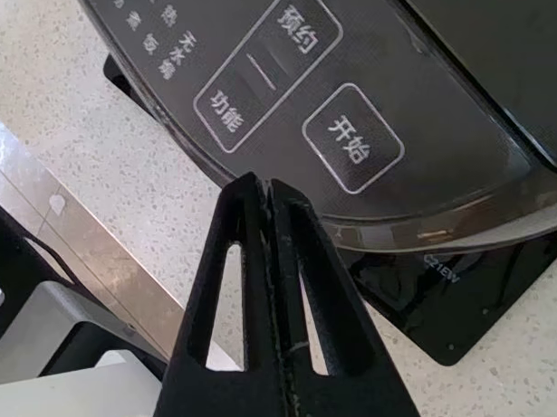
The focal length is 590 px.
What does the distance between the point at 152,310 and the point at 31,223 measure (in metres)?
0.151

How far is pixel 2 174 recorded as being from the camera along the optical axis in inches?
20.12

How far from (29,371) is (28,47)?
10.89 inches

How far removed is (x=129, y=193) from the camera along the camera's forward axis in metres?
0.437

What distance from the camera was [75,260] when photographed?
47.5 cm

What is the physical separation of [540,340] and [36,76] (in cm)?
41.4

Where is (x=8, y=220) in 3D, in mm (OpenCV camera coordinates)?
(-251, 11, 514)

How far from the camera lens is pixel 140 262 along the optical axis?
43.8cm

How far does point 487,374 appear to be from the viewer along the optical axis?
0.322m

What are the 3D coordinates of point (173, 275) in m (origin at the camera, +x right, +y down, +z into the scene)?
(-0.079, 0.049, 0.425)

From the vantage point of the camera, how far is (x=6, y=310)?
493 mm

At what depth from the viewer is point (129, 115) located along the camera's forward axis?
1.409 feet

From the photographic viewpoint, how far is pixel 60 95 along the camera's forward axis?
46.2cm

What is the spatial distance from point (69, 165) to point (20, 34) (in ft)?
0.407

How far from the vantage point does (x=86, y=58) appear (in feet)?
1.458

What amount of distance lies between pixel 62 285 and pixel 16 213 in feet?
0.274

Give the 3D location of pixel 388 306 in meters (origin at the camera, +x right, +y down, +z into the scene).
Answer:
(0.061, 0.055, 0.339)

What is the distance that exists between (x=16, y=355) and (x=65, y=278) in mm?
82
